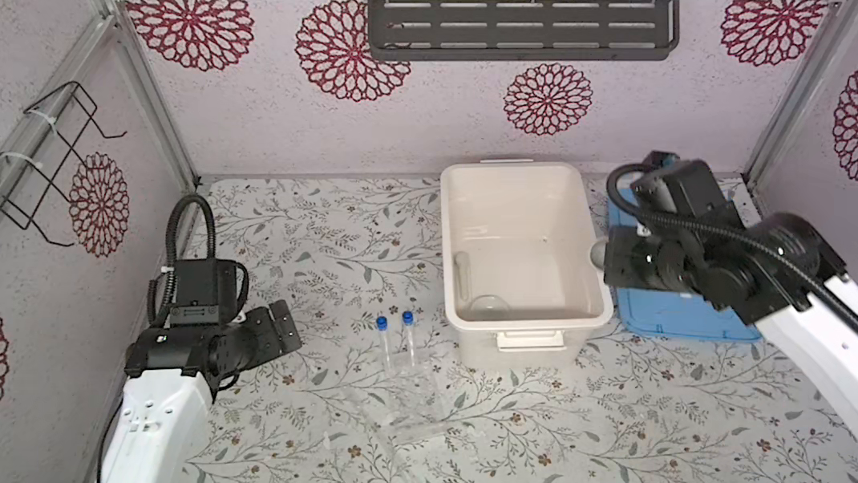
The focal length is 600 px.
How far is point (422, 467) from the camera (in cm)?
86.9
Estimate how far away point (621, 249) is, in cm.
62.6
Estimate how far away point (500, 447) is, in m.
0.888
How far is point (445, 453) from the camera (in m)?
0.880
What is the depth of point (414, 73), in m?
1.102
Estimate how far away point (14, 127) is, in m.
0.778
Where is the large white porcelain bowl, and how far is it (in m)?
(488, 306), 1.021 m
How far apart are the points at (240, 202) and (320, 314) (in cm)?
33.4
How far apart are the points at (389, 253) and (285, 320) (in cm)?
38.5
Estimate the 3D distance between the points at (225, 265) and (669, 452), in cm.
68.1
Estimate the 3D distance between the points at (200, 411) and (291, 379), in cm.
42.7
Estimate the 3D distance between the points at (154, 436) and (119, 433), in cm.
3.0
